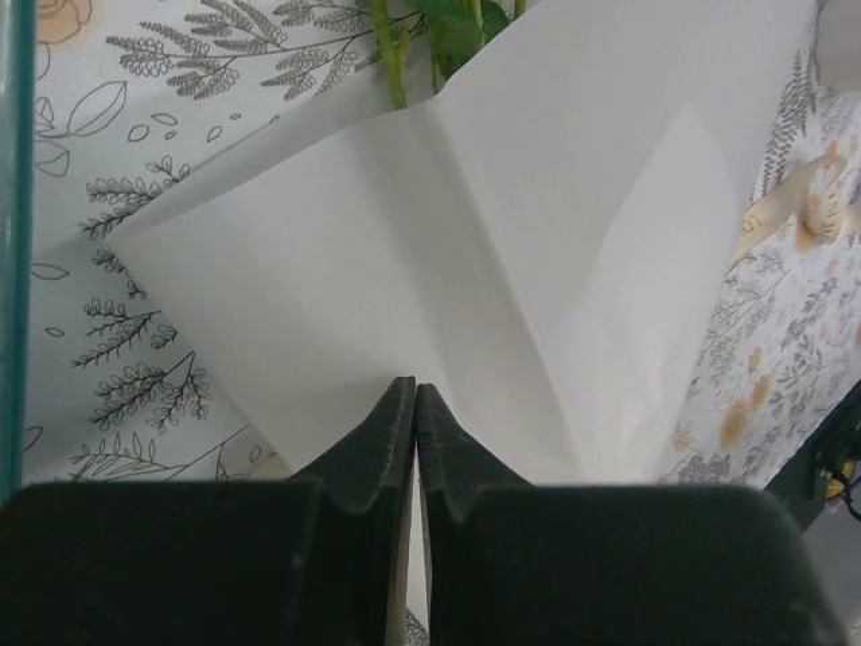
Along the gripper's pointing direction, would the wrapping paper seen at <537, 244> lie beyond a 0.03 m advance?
yep
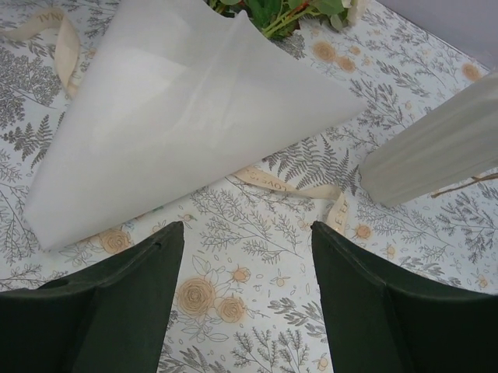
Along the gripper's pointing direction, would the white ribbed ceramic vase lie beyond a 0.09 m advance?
yep
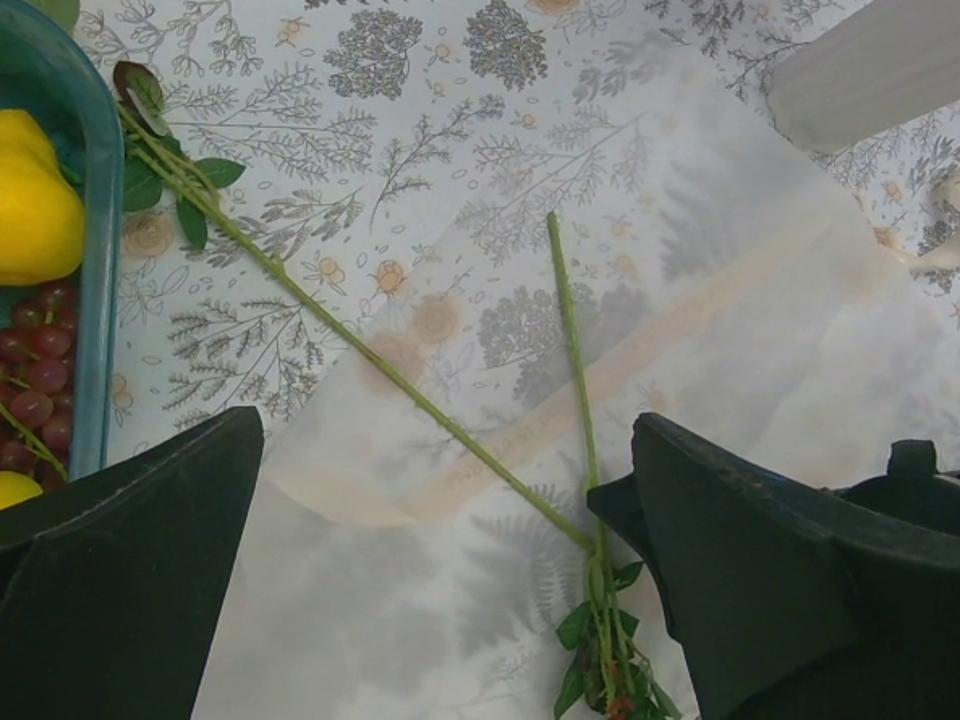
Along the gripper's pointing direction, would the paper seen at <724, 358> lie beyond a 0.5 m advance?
nope
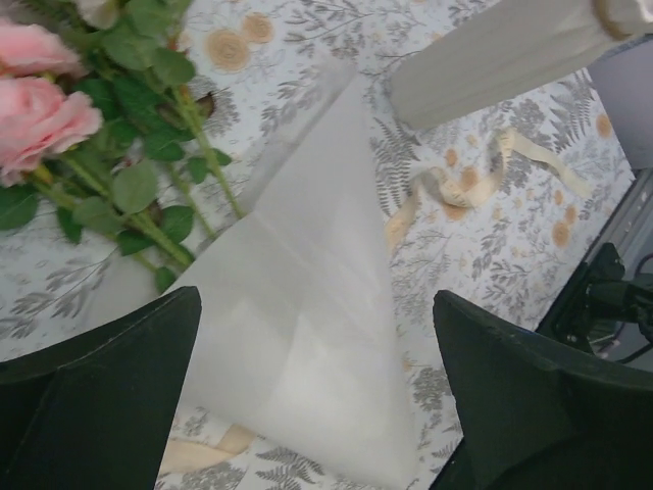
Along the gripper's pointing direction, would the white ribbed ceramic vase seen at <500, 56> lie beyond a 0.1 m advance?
yep
